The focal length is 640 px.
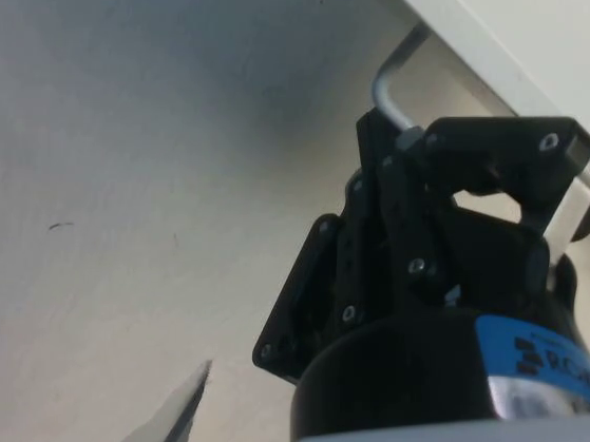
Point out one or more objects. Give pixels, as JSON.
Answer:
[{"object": "metal handle", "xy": [380, 89]}]

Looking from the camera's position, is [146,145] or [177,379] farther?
[177,379]

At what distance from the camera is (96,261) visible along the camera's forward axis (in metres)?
0.462

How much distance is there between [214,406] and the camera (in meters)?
0.513

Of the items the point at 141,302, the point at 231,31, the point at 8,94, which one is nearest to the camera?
the point at 8,94

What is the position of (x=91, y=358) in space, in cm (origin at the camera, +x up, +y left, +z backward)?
(-10.1, 15.0, -47.8)

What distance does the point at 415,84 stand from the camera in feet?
1.619

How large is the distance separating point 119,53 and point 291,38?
0.119 m

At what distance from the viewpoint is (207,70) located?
0.450m

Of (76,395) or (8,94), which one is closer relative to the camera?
(8,94)

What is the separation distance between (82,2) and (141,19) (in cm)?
3.7

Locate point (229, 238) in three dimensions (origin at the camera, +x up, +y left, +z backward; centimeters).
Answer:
(-1.4, 4.9, -48.4)

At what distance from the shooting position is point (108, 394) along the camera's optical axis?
1.600ft

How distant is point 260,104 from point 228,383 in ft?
0.723

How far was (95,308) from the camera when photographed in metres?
0.470

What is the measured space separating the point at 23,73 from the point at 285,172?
18.8 cm

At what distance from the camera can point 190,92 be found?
1.480ft

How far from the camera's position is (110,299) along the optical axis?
0.471 metres
